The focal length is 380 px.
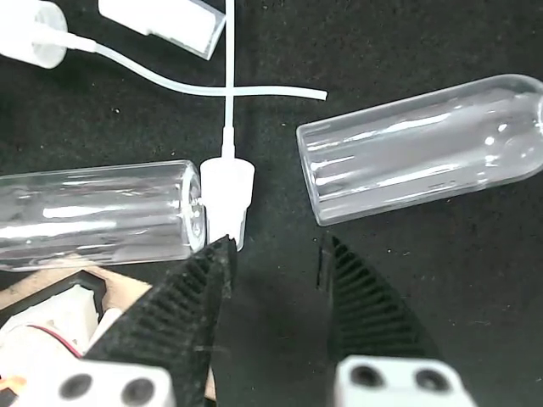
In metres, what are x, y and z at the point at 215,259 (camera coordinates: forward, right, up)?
(0.121, -0.016, -0.019)

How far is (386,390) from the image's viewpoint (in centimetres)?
7.2

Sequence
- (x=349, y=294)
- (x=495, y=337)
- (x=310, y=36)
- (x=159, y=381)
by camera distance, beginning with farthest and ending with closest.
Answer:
(x=495, y=337) → (x=310, y=36) → (x=349, y=294) → (x=159, y=381)

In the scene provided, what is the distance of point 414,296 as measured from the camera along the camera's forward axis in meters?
0.210

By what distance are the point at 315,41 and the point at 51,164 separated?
0.415 feet

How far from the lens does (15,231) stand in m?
0.153

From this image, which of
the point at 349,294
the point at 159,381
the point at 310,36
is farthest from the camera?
the point at 310,36

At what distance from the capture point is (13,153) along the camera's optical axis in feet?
0.557

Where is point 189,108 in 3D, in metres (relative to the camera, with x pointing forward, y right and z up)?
(0.165, -0.033, 0.040)

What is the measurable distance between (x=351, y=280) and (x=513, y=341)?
0.177 meters

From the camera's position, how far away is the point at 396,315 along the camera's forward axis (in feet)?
0.312

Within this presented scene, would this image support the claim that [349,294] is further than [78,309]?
No

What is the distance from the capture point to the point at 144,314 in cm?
9.6

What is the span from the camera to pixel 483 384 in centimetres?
23.9

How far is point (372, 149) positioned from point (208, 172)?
0.246 feet

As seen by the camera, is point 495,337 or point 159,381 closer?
point 159,381

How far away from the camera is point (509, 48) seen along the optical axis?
0.161m

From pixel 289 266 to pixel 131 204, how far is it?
87 mm

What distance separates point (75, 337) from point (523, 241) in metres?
0.228

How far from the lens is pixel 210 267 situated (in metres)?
0.117

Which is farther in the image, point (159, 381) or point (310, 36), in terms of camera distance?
point (310, 36)

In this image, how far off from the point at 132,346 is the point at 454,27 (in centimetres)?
16.4

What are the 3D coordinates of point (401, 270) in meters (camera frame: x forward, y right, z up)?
(0.203, 0.071, -0.037)
